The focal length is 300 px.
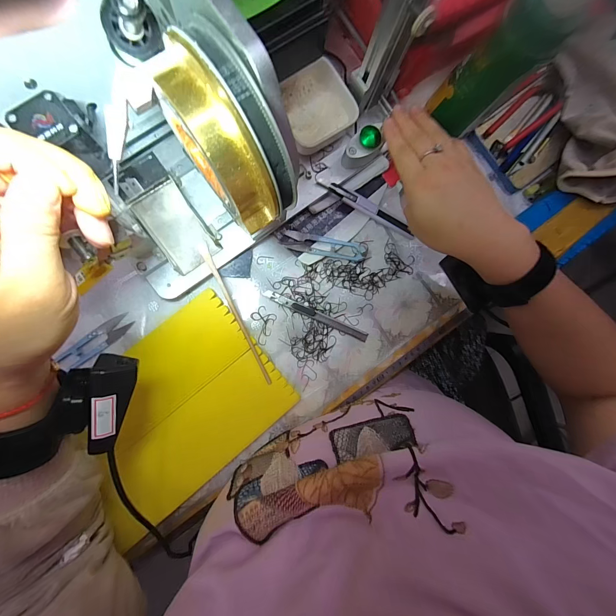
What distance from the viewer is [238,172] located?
0.583 ft

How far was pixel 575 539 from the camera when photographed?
0.184m

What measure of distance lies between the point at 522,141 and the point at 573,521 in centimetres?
41.9

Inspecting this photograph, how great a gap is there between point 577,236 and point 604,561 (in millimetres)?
339

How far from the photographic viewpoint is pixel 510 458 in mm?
212

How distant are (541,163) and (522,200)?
0.183ft

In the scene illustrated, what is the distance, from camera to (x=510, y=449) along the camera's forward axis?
214 millimetres

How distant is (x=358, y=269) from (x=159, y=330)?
235 mm

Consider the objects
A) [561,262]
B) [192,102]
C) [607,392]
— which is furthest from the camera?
[561,262]

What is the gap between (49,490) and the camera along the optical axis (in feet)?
0.693

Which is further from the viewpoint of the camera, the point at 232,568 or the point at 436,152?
the point at 436,152

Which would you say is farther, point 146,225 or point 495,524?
point 146,225

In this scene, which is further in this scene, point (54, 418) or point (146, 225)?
point (146, 225)

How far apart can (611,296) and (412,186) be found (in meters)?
0.928

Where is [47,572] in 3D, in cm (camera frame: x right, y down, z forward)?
(-19.3, 19.6, 22.2)

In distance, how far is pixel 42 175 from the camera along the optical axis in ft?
0.447

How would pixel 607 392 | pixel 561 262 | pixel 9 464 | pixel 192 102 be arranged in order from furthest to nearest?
pixel 561 262 → pixel 607 392 → pixel 9 464 → pixel 192 102

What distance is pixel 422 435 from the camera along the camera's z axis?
0.832 ft

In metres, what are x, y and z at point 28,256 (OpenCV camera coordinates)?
(-0.127, -0.024, 0.137)

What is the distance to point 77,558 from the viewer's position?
238mm

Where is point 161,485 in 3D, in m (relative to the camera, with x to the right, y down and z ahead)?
(-0.154, 0.186, 0.315)

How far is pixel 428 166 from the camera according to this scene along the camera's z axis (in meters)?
0.279

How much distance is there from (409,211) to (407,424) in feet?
0.657
